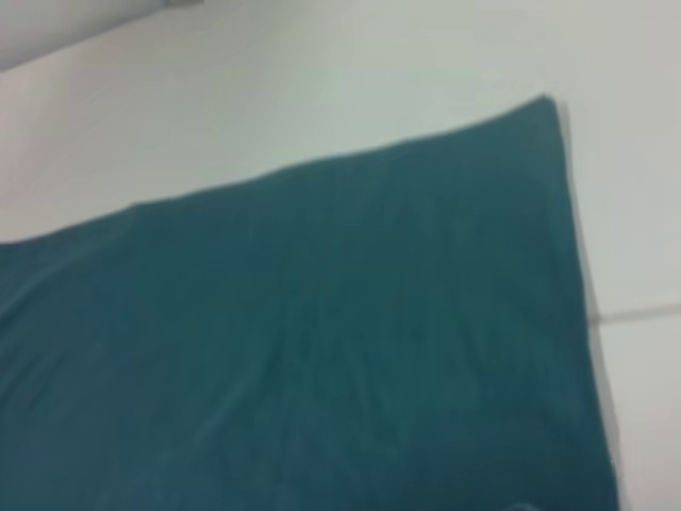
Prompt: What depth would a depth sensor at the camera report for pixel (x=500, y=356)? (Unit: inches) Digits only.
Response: 13.4

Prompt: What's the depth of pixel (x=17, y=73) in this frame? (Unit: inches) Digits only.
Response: 38.3

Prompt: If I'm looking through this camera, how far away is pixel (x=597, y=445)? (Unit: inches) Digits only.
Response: 11.4

